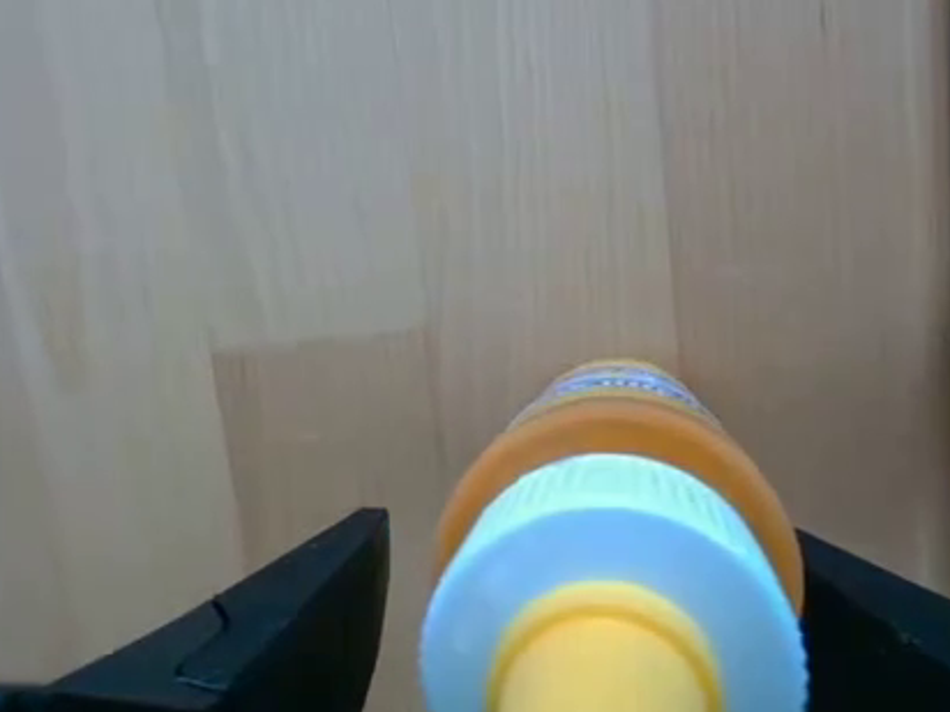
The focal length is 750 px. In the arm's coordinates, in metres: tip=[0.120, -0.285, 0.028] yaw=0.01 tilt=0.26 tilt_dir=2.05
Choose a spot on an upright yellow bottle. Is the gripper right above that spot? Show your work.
Upright yellow bottle: pixel (609, 614)
Where the gripper would land: (557, 543)
Gap right in the picture ≈ 0.006 m
Gap up in the picture ≈ 0.010 m (as if seen from straight overhead; perspective puts the point's pixel below the landing spot)
Picture right, in the arm's axes = (cos(yaw), sin(yaw)) = (cos(0.01), sin(0.01)) = (1.000, 0.010)
Picture up, in the arm's axes = (-sin(yaw), cos(yaw)) = (-0.010, 1.000)
Move = gap right · picture right + gap up · picture up = 0.006 · (1.000, 0.010) + 0.010 · (-0.010, 1.000) = (0.006, 0.010) m
Goal = tip + move = (0.120, -0.285) + (0.006, 0.010) = (0.126, -0.275) m
Distance to move = √(0.006² + 0.010²) = 0.012 m
Lined up (within 0.02 m)? 0.012 < 0.02, so yes
